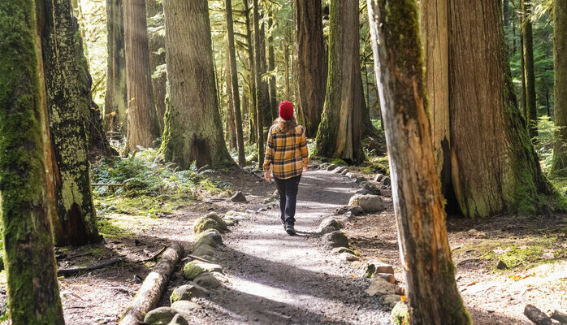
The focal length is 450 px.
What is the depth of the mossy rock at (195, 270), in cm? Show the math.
Endpoints: (182, 270), (204, 270)
Actual span ≈ 24.3 cm
Span in pixels = 204 - 182 = 22 px
Depth = focal length * actual span / span in pixels = 450 * 24.3 / 22 = 497.0 cm
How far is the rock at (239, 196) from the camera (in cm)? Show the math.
Endpoints: (230, 198), (246, 198)
Actual span ≈ 36.8 cm
Span in pixels = 246 - 230 = 16 px
Depth = focal length * actual span / span in pixels = 450 * 36.8 / 16 = 1035.0 cm
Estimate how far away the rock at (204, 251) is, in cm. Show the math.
Endpoints: (192, 253), (216, 253)
Actual span ≈ 30.4 cm
Span in pixels = 216 - 192 = 24 px
Depth = focal length * actual span / span in pixels = 450 * 30.4 / 24 = 570.0 cm
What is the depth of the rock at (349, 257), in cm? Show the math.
Endpoints: (338, 255), (360, 259)
Actual span ≈ 26.2 cm
Span in pixels = sqrt((360 - 338)^2 + (259 - 255)^2) = 22 px
Depth = focal length * actual span / span in pixels = 450 * 26.2 / 22 = 535.9 cm
